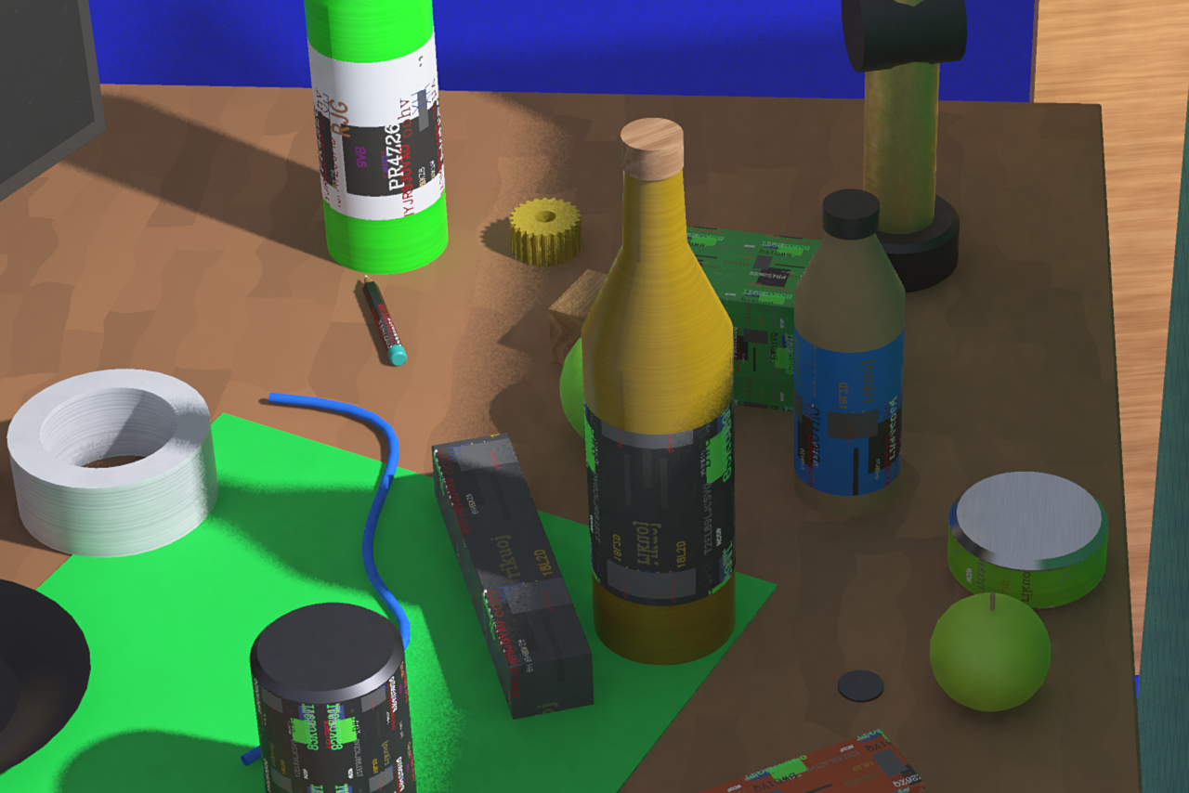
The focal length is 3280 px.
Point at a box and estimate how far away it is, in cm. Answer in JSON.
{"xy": [512, 577], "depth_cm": 172.1}
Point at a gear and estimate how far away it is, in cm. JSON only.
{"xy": [545, 232], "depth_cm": 201.8}
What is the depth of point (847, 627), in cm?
173.8
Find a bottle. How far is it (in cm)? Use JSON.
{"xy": [659, 425], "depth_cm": 162.4}
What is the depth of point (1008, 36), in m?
3.59
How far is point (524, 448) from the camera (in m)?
1.88
